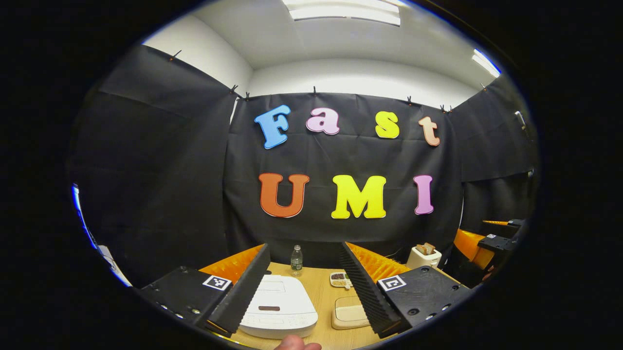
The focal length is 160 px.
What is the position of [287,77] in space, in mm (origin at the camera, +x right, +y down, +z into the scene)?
(-248, -1215, 1345)

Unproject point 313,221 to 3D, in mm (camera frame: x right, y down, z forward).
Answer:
(16, 295, 849)

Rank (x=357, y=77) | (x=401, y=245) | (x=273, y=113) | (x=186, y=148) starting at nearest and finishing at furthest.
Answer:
(x=186, y=148) < (x=401, y=245) < (x=273, y=113) < (x=357, y=77)

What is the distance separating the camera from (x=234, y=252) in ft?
2.789

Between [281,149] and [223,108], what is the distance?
543mm

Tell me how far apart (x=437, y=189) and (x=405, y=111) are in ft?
2.172

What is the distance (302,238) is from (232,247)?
0.499 metres

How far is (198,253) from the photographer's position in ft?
1.999

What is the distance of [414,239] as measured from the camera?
0.775 m

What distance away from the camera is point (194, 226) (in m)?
0.640

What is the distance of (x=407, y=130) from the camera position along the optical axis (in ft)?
2.852

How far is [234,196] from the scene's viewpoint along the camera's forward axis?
0.885m

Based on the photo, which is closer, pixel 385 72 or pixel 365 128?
pixel 365 128

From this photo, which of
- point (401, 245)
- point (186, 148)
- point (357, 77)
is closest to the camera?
point (186, 148)

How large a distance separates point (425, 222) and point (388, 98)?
1.005 m

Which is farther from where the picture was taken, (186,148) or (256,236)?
(256,236)

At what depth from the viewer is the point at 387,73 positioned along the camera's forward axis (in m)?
1.060

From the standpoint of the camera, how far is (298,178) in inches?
35.64

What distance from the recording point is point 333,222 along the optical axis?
2.757ft

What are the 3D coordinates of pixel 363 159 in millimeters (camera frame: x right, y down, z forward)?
(315, -112, 882)

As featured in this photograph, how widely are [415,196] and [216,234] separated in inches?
50.02

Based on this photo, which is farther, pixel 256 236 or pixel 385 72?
pixel 385 72

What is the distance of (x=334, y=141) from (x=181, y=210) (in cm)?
98.4
